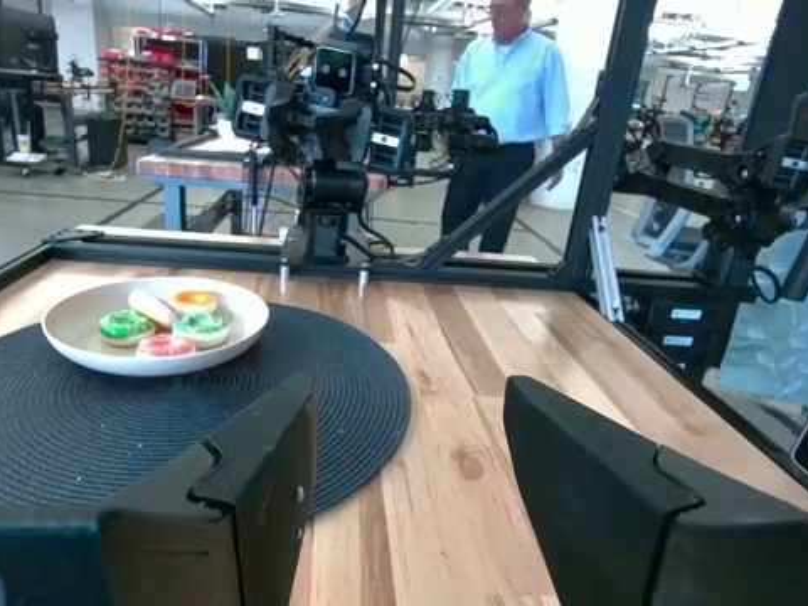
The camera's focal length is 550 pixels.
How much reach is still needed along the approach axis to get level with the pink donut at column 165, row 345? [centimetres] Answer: 33.2 centimetres
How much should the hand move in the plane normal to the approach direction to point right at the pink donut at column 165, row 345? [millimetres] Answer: 190 millimetres left / 134 millimetres down
